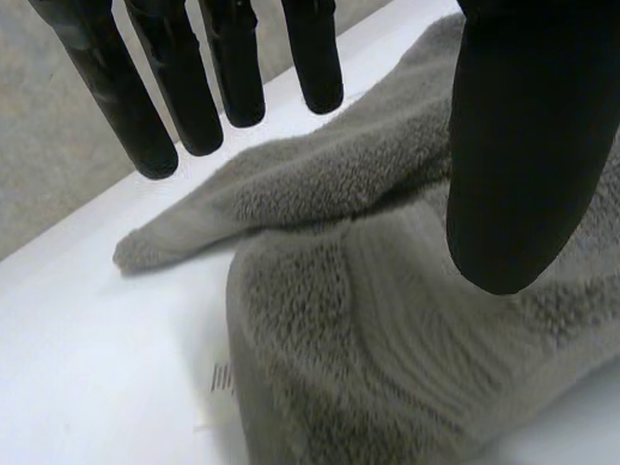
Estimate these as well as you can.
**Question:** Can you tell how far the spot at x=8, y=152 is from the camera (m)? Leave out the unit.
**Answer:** 0.565

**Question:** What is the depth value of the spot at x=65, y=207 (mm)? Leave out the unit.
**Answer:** 608

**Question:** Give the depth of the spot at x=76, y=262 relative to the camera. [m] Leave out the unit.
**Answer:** 0.447

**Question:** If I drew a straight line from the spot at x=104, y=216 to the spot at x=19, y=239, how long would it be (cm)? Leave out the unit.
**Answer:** 16.1

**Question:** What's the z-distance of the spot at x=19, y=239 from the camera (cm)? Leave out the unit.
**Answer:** 59.7

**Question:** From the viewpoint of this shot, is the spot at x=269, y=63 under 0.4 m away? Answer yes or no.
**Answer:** no

